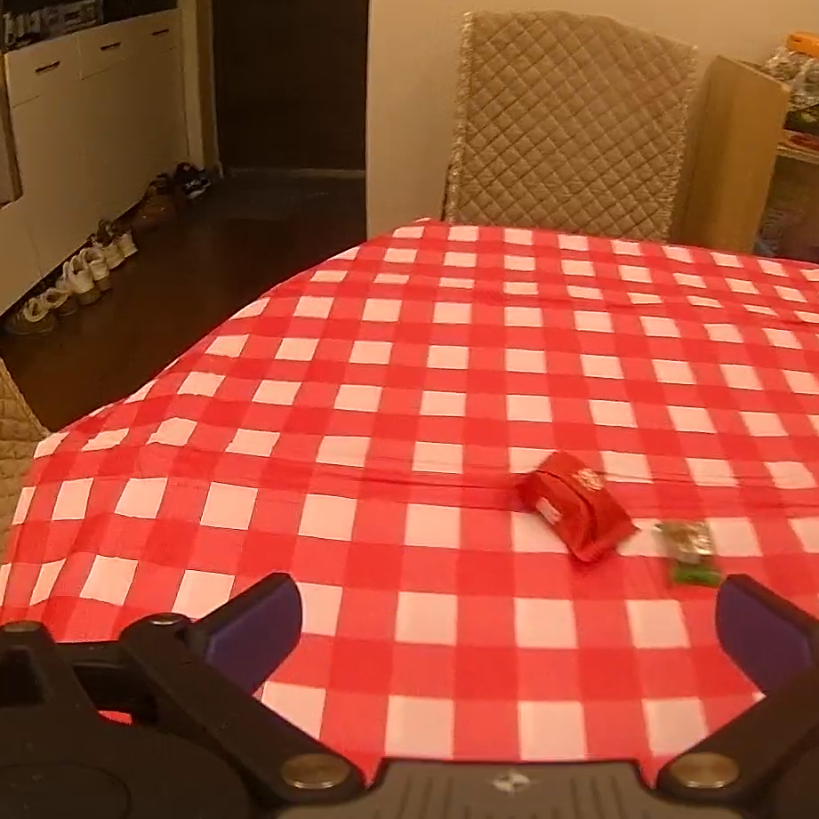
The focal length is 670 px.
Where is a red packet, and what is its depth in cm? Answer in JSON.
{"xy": [564, 488], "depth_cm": 33.8}
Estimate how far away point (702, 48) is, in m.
1.20
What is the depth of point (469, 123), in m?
1.10
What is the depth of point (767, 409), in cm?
45.2
